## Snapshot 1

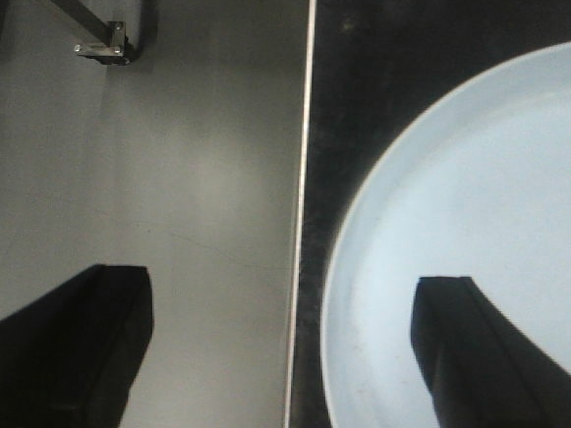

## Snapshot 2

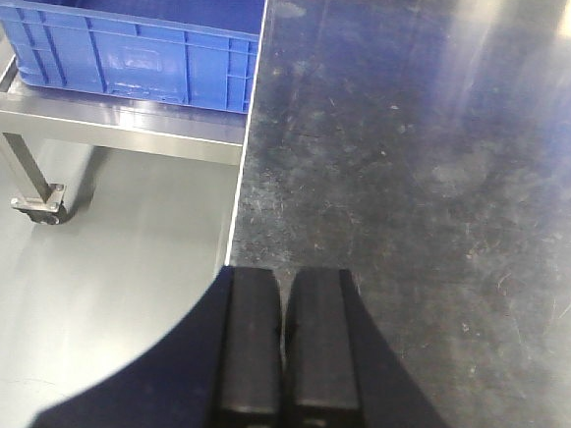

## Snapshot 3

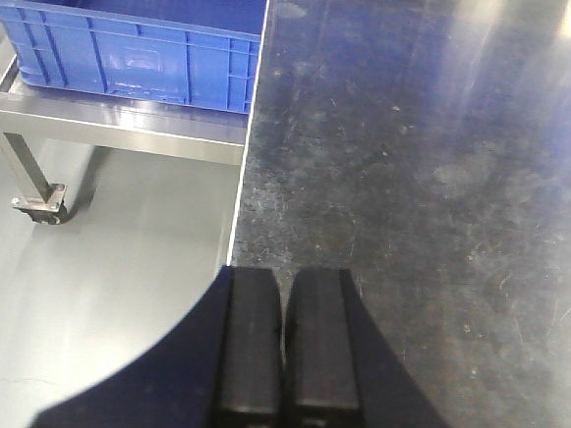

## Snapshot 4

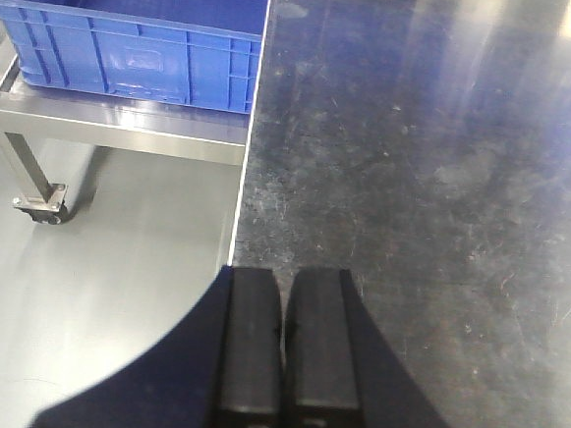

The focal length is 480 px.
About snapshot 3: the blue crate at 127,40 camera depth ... 28 inches
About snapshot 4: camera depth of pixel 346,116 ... 12 inches
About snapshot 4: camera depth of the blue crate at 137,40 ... 28 inches
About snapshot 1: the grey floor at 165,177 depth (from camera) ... 41 inches
